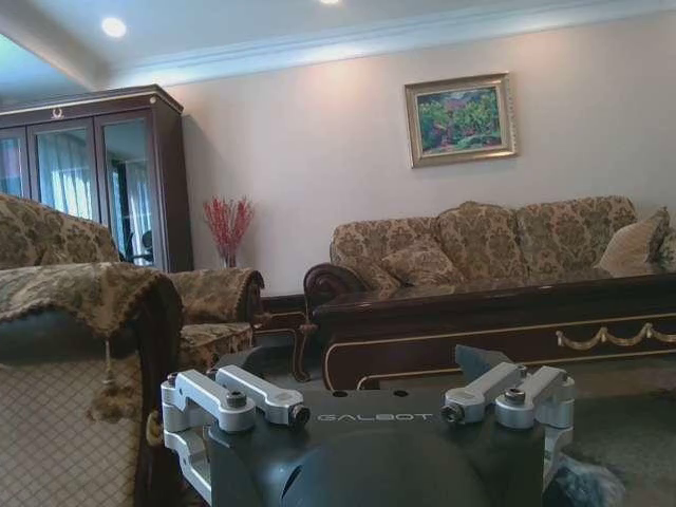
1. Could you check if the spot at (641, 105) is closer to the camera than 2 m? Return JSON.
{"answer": false}
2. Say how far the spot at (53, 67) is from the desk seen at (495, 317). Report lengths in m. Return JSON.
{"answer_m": 3.49}
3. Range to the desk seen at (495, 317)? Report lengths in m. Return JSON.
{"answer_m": 1.09}
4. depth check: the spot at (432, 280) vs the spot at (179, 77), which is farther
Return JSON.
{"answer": "spot at (179, 77)"}
